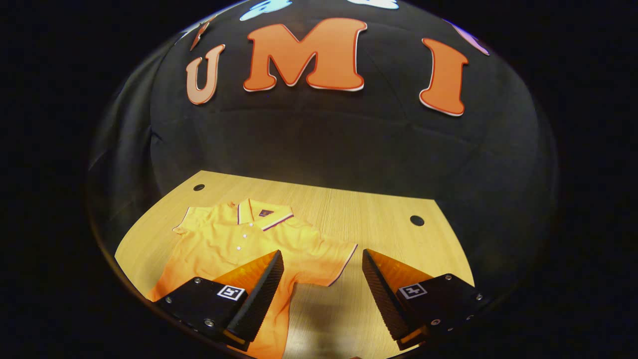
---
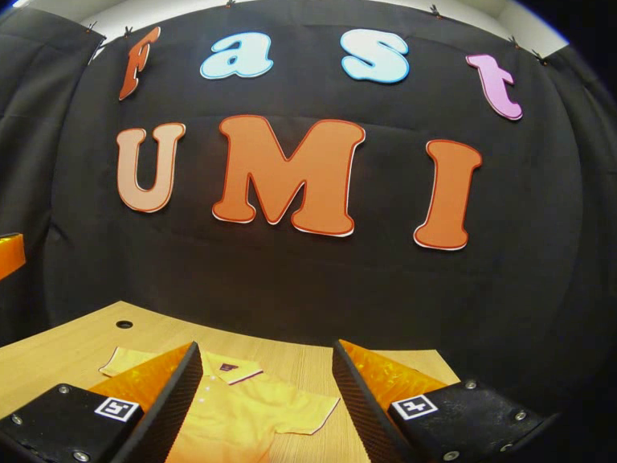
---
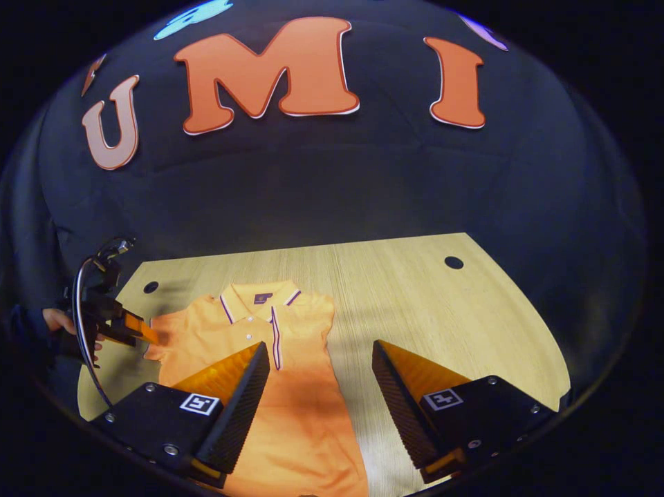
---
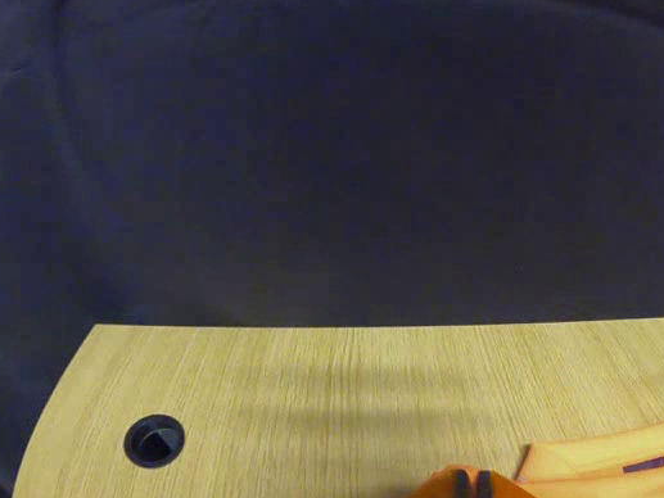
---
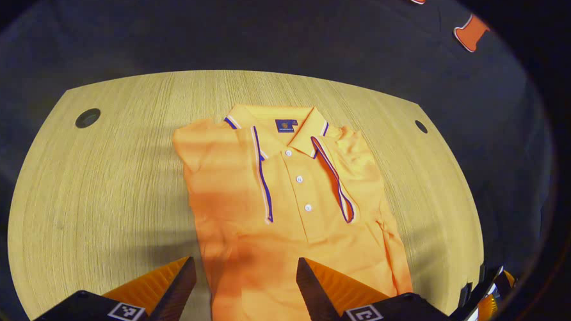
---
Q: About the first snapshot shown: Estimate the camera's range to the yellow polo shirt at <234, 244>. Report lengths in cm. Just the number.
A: 31.8
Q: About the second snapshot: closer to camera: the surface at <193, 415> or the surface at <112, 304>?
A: surface at <193, 415>
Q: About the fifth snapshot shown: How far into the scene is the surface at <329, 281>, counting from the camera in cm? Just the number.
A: 10.6
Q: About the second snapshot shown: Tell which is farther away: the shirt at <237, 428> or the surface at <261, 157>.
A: surface at <261, 157>
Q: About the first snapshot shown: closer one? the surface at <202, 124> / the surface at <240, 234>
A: surface at <240, 234>
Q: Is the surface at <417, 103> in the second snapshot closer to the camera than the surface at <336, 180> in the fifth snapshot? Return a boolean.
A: false
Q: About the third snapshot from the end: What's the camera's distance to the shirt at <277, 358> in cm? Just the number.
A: 30.8
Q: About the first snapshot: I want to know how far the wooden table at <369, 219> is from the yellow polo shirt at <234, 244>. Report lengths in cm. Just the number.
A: 36.8
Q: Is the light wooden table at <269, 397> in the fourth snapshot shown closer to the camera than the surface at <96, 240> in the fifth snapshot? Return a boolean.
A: false
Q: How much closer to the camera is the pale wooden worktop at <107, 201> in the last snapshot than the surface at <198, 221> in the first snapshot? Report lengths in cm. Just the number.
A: 18.0
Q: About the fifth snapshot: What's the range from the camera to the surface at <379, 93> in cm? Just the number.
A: 56.8
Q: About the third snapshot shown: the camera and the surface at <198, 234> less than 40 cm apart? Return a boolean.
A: false
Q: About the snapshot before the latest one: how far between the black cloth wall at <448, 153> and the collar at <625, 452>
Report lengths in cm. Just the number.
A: 26.7
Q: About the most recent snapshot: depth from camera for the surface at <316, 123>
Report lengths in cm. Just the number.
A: 35.8
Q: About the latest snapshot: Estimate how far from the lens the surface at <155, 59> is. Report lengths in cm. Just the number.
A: 31.9
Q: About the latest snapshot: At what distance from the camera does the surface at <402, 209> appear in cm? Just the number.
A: 32.1
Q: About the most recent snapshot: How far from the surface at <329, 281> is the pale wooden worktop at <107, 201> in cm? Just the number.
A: 27.2
